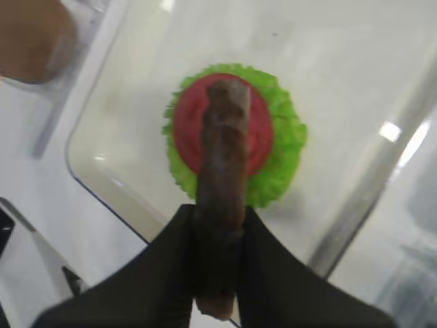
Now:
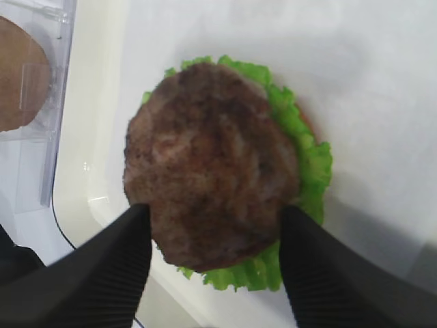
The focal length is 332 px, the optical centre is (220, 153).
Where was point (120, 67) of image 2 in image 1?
[151, 56]
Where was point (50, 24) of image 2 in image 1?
[83, 9]
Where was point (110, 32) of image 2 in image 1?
[149, 30]
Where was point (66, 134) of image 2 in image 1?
[92, 95]
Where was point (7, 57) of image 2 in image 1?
[50, 24]
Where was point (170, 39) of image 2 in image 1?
[200, 46]
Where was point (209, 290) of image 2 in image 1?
hidden
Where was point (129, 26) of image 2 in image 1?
[166, 30]
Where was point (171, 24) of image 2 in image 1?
[202, 37]
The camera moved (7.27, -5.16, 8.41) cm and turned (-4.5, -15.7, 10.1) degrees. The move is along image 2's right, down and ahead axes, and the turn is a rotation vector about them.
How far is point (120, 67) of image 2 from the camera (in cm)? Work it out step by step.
Same point in image 1: (151, 56)
Lens distortion: small
Without the rotation = (151, 56) rotated by (4.5, 15.7, -10.1) degrees = (224, 36)
Shift in x = 224 − 120 = 104 px
Pixels from centre = 224 − 220 = 4 px
Depth = (focal length × move right − pixels from centre × move ahead) / shift = (332 × 7.27 − 4 × 8.41) / 104 = (2413.64 − 33.64) / 104 = 2380 / 104 = 22.9 cm
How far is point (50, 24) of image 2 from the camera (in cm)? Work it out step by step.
Same point in image 1: (83, 9)
Lens distortion: small
Without the rotation = (83, 9) rotated by (4.5, 15.7, -10.1) degrees = (154, 8)
Shift in x = 154 − 50 = 104 px
Pixels from centre = 154 − 220 = -66 px
Depth = (focal length × move right − pixels from centre × move ahead) / shift = (332 × 7.27 − (-66) × 8.41) / 104 = (2413.64 − (-555.06)) / 104 = 2968.7 / 104 = 28.5 cm
